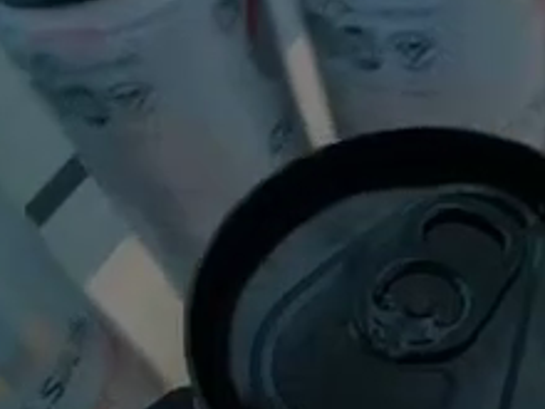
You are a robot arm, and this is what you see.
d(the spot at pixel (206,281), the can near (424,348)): 2.8cm
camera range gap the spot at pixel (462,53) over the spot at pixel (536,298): 7.4cm
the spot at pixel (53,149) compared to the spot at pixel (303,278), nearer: the spot at pixel (303,278)
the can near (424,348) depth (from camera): 8.3cm
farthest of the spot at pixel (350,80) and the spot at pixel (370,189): the spot at pixel (350,80)
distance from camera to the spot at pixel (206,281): 9.6cm
